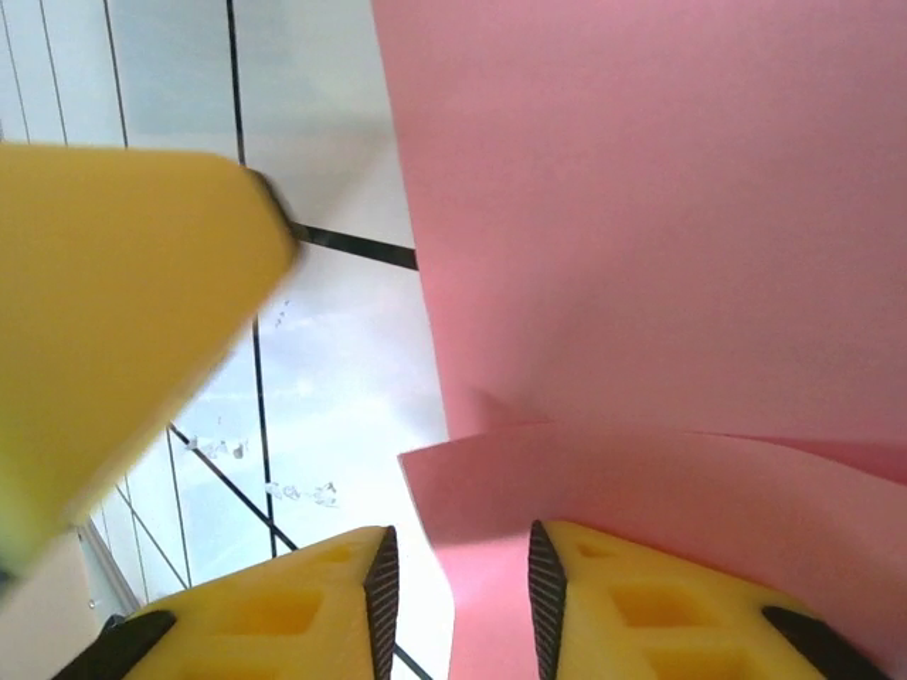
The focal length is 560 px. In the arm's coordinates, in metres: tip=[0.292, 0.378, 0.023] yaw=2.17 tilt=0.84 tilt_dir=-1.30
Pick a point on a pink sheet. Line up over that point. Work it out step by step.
Pink sheet: pixel (782, 517)
Going straight down, the gripper lands at: (513, 525)
Offset right in the image ≈ 0.043 m
Offset up in the image ≈ 0.018 m
Image right, in the arm's axes = (cos(yaw), sin(yaw)) = (cos(2.17), sin(2.17)) = (-0.564, 0.826)
Image up, in the arm's axes = (-sin(yaw), cos(yaw)) = (-0.826, -0.564)
Move = offset right × image right + offset up × image up = 0.043 × (-0.564, 0.826) + 0.018 × (-0.826, -0.564) = (-0.039, 0.025) m
Target = tip + move = (0.292, 0.378) + (-0.039, 0.025) = (0.253, 0.403) m
Length of the move = √((-0.039)² + 0.025²) = 0.046 m
Lined up already (within 0.02 m)? 0.046 ≥ 0.02, so no
